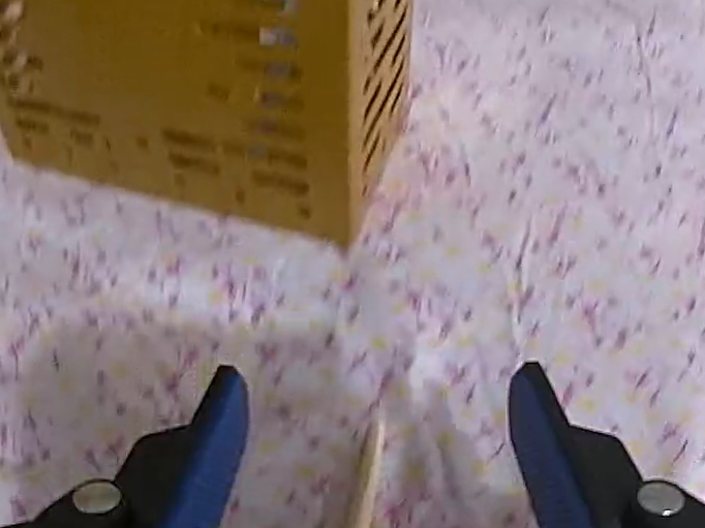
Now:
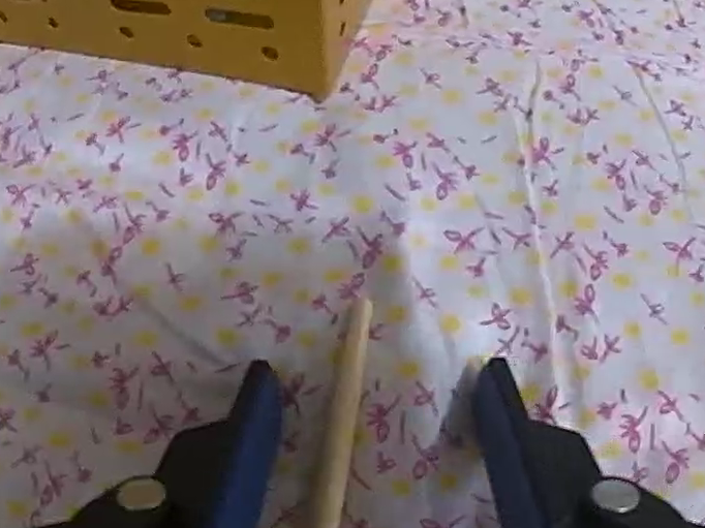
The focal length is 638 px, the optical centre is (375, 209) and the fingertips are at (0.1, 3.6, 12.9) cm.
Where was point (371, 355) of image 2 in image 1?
[384, 464]
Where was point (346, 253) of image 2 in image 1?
[366, 382]
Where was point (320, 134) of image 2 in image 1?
[345, 282]
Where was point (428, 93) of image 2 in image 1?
[435, 247]
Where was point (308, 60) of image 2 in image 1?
[336, 221]
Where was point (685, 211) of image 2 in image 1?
[646, 345]
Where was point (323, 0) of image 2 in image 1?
[350, 173]
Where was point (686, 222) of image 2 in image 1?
[646, 355]
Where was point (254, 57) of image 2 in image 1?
[292, 215]
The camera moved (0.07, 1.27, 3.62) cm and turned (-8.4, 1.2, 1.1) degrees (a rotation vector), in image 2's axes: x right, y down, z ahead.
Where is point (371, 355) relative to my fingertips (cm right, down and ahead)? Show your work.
Same point in image 1: (384, 464)
Lens distortion: too large to triangulate
Depth ≈ 12.8 cm
Right of the camera = (x - centre x) × depth / focal length = (371 - 375) × 12.8 / 638 = -0.1 cm
Down from the camera = (y - centre y) × depth / focal length = (355 - 209) × 12.8 / 638 = 2.9 cm
From the fingertips = (right, down, depth) - fingertips = (-0.1, 2.9, 12.8) - (0.1, 3.6, 12.9) = (-0.2, -0.7, -0.1) cm
Is that point where the fingertips would close? yes
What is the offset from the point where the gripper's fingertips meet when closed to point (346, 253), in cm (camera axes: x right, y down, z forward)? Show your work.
Same point in image 1: (366, 382)
Lens distortion: too large to triangulate
Depth ≈ 14.1 cm
Right of the camera = (x - centre x) × depth / focal length = (346 - 375) × 14.1 / 638 = -0.6 cm
Down from the camera = (y - centre y) × depth / focal length = (253 - 209) × 14.1 / 638 = 1.0 cm
From the fingertips = (right, down, depth) - fingertips = (-0.6, 1.0, 14.1) - (0.1, 3.6, 12.9) = (-0.7, -2.6, 1.2) cm
Is that point where the fingertips would close? no
